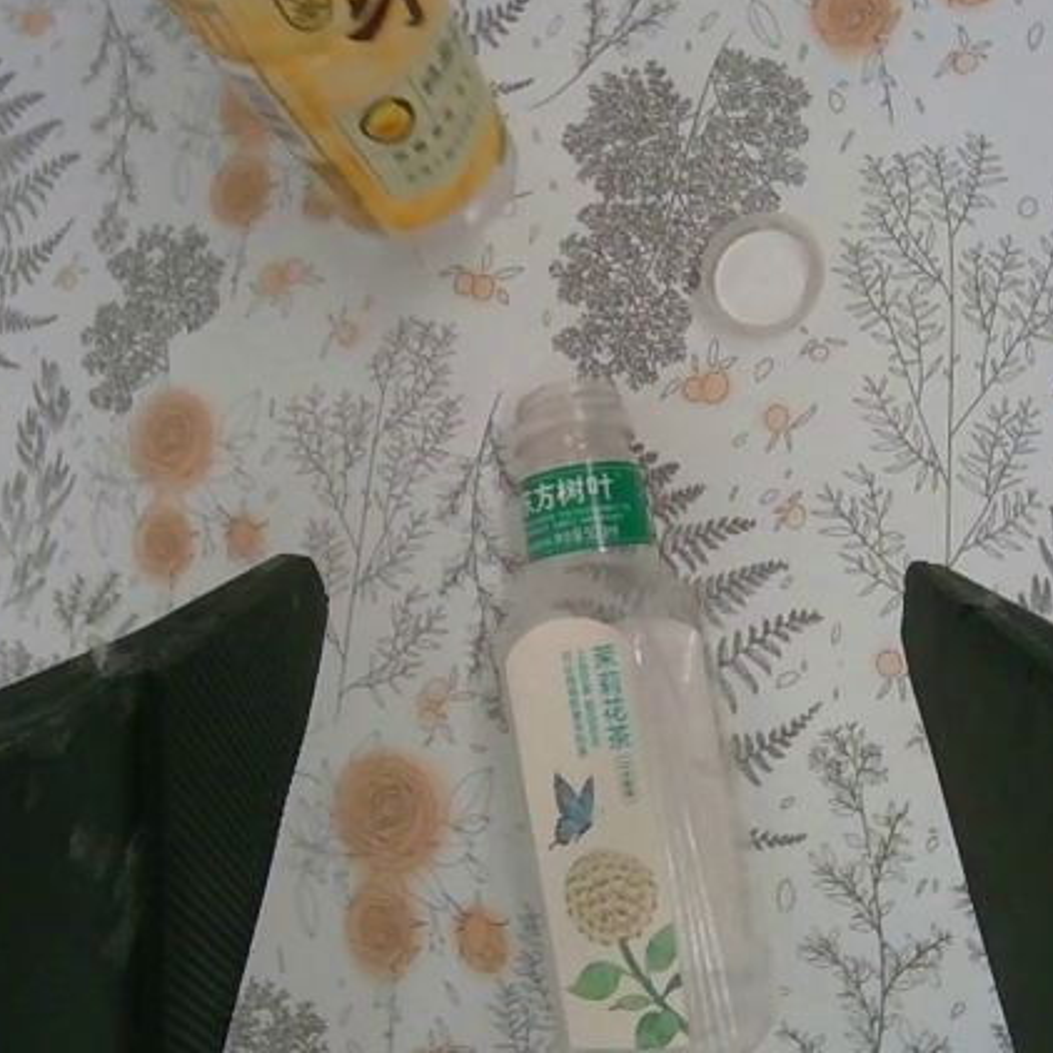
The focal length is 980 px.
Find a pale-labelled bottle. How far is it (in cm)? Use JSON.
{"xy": [615, 782], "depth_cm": 27.5}
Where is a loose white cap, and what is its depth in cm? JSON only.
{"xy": [759, 270], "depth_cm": 34.1}
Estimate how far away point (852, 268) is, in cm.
33.4
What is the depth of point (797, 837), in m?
0.320
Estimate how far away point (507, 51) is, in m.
0.376
